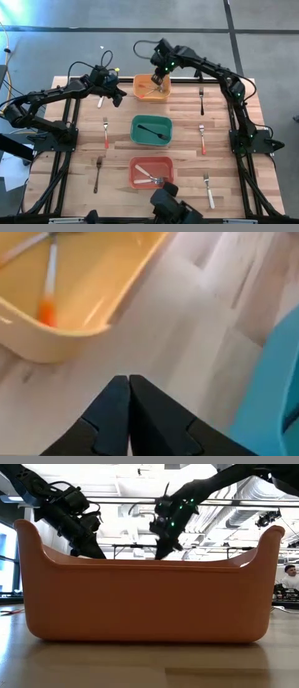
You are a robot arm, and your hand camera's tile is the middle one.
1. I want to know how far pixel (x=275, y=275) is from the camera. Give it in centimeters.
39.8 centimeters.
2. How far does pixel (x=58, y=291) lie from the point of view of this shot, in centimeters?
26.6 centimeters.
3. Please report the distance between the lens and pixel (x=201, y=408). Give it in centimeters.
27.8 centimeters.
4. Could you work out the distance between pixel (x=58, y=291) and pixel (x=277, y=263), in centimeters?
27.1 centimeters.
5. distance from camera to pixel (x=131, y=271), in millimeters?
307 millimeters.
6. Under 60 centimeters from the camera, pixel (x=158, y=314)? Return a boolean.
True
